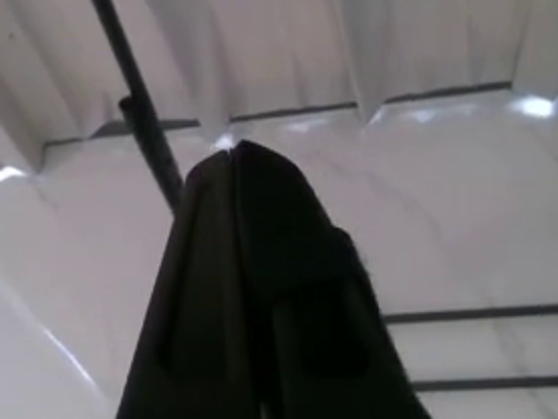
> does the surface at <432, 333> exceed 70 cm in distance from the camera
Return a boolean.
True
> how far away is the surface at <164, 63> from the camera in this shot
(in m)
Approximately 1.609 m.
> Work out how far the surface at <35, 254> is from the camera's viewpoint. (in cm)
The depth is 163.3 cm.
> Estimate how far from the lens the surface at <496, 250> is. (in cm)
I'd estimate 145.3 cm.
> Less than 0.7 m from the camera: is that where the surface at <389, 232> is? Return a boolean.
False
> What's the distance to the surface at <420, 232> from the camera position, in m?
1.509 m from the camera.
